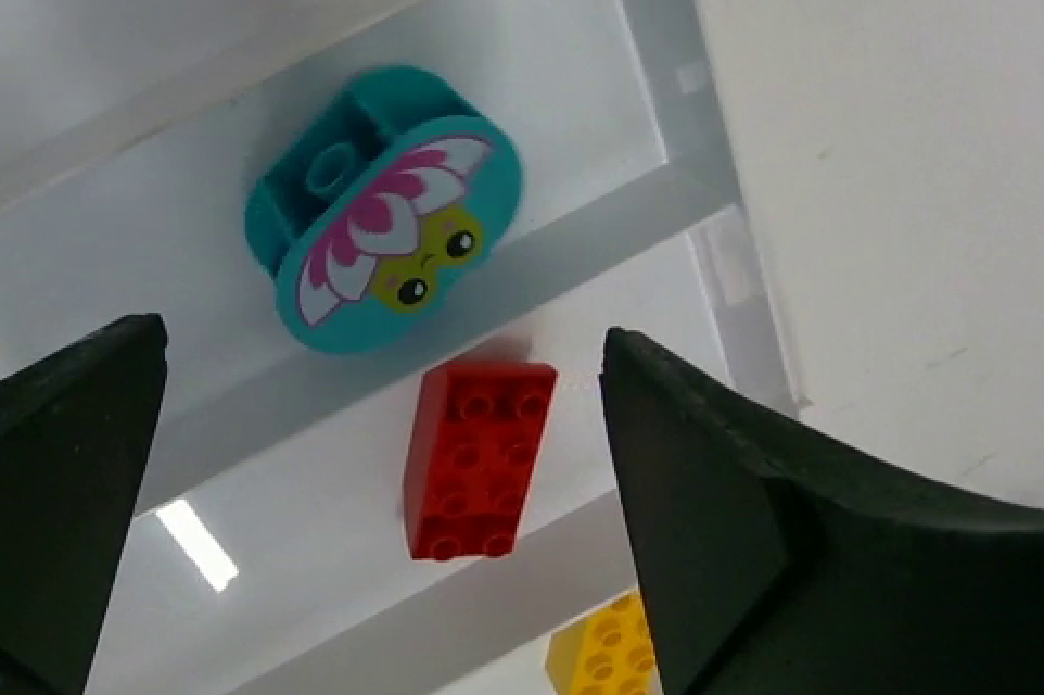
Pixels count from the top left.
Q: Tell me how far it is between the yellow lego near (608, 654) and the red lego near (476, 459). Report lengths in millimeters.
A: 110 mm.
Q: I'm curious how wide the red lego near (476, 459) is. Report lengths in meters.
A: 0.036 m.
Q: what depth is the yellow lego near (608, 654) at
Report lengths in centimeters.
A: 28.8 cm.
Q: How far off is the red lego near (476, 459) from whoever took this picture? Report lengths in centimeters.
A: 23.2 cm.
